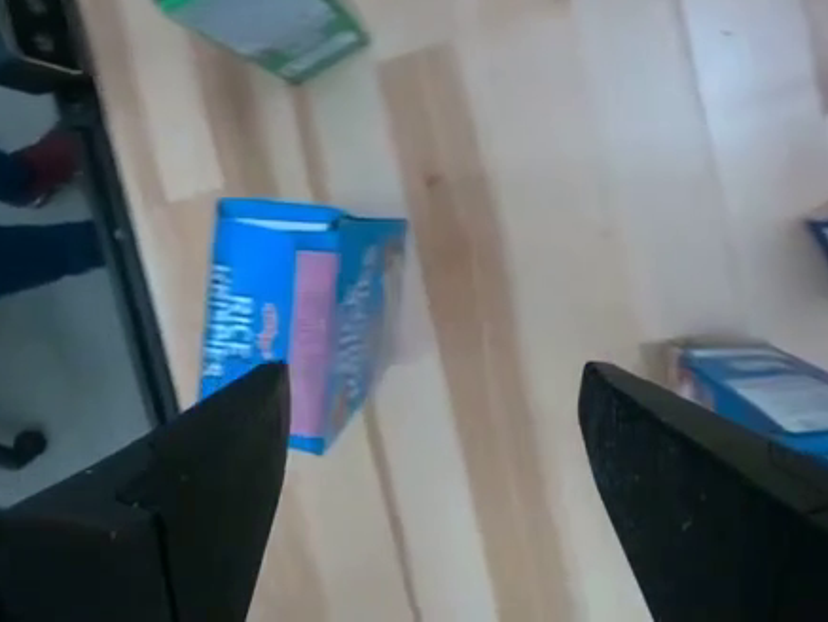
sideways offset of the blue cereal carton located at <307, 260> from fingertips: Left: 1.1 inches.
